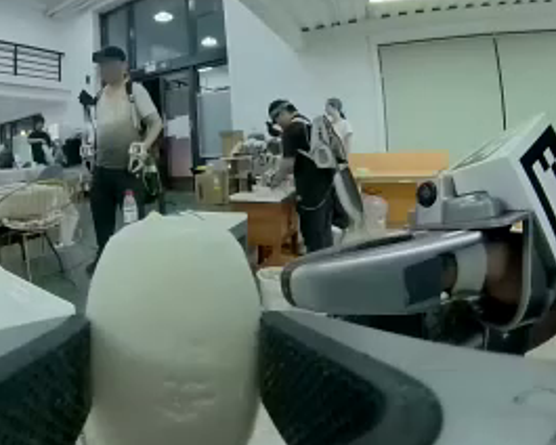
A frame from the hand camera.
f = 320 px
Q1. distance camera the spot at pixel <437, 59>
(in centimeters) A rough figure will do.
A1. 418 centimeters from the camera.

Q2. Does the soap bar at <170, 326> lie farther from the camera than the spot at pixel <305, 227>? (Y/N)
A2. N

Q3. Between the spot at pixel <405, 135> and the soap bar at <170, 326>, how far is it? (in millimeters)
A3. I get 5059 millimeters.

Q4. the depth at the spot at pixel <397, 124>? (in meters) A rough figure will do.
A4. 4.59 meters.

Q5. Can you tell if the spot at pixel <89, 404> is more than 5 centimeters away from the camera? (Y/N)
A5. Y

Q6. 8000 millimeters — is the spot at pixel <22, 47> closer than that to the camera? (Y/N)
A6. Y

